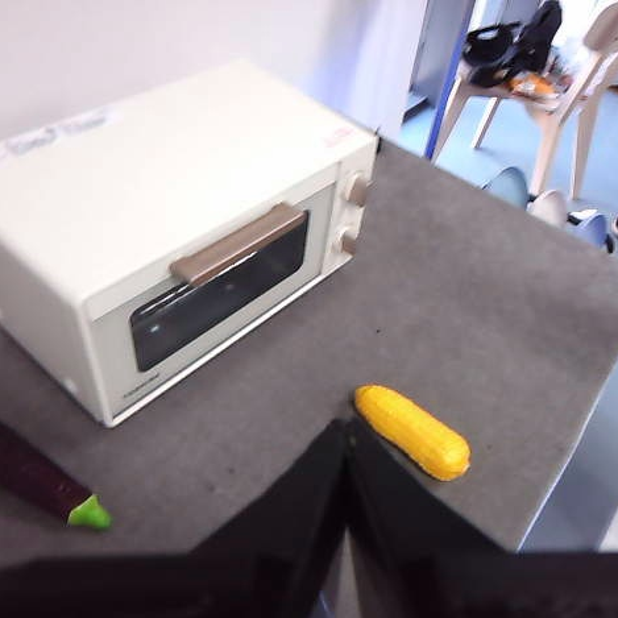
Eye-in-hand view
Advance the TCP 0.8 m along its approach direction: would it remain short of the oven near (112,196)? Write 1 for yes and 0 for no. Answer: 0
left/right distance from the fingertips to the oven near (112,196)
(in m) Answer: Left: 0.192 m.
